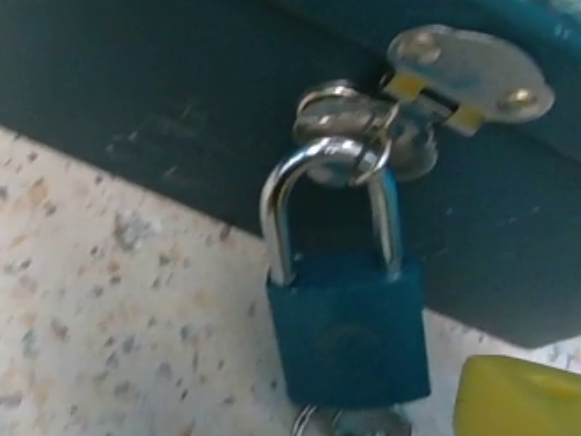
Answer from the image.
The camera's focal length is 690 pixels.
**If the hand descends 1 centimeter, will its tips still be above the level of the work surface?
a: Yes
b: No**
a

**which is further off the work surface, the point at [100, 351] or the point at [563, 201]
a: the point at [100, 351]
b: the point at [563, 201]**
b

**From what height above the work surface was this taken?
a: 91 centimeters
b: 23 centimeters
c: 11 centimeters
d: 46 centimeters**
c

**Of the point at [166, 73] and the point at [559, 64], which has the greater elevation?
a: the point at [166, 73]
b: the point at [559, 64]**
b

